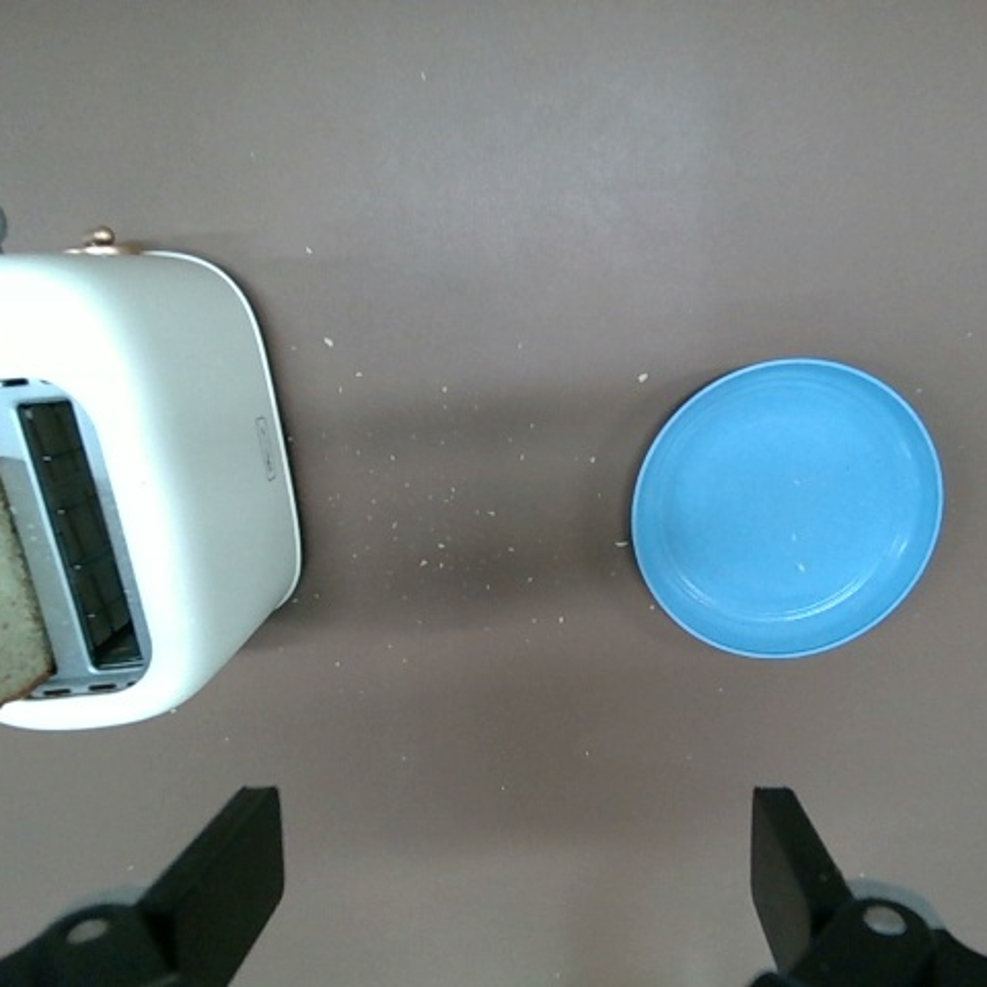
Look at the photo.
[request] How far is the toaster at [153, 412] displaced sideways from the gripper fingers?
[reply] I'd say 17.6 centimetres left.
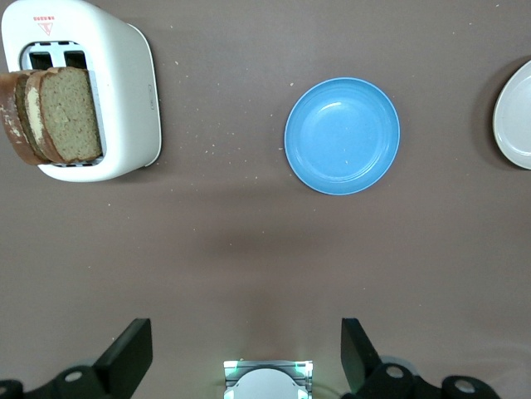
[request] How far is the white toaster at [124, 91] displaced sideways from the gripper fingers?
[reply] I'd say 17.9 centimetres left.
